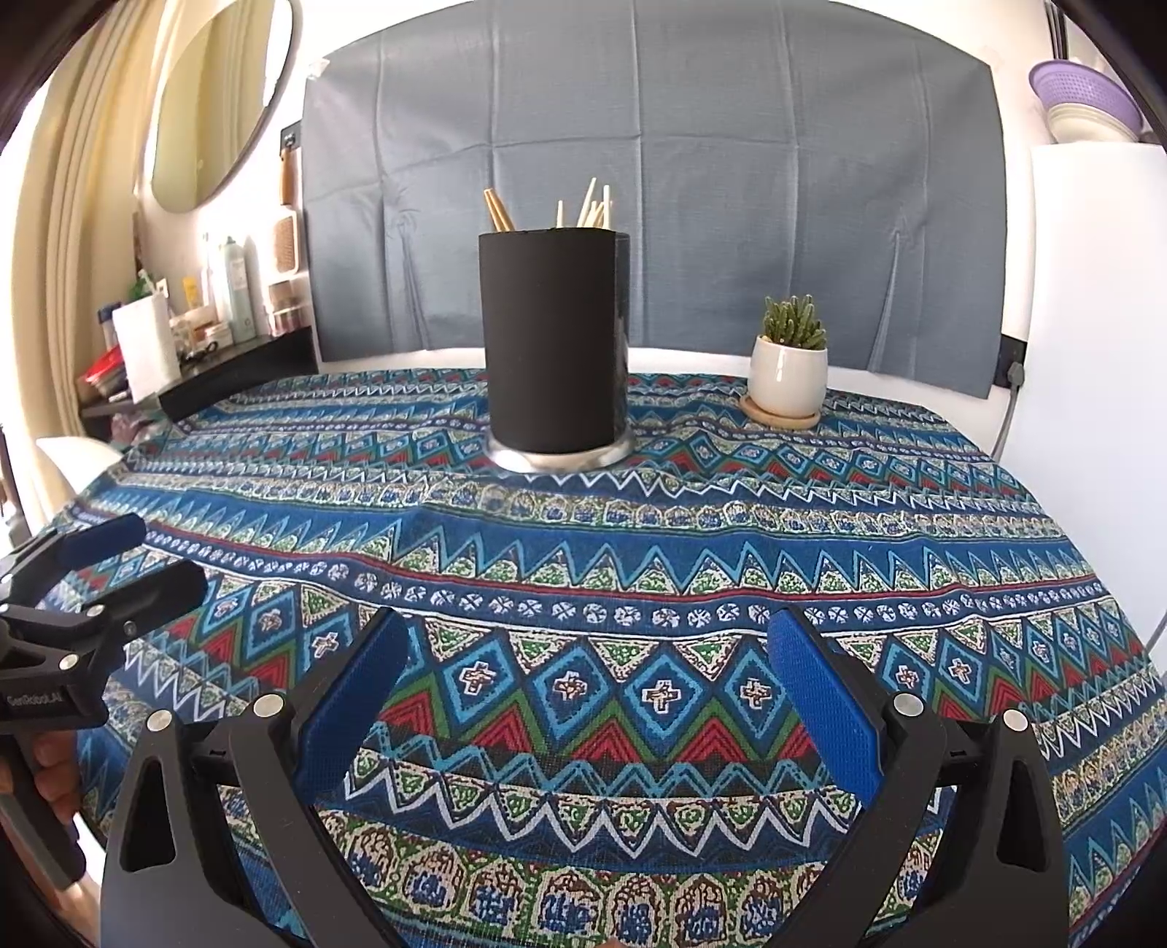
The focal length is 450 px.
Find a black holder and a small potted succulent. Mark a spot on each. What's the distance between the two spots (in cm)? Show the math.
Black holder: at (555, 336), depth ≈ 27.5 cm
Small potted succulent: at (792, 365), depth ≈ 36.0 cm
Gap across the image ≈ 20.4 cm
Depth gap = 36.0 − 27.5 = 8.5 cm
Total distance = √(gap across the image² + depth gap²) = √(20.4² + 8.5²) = 22.1 cm
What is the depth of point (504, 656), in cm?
17.3
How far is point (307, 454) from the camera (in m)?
0.349
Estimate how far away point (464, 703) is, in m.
0.151
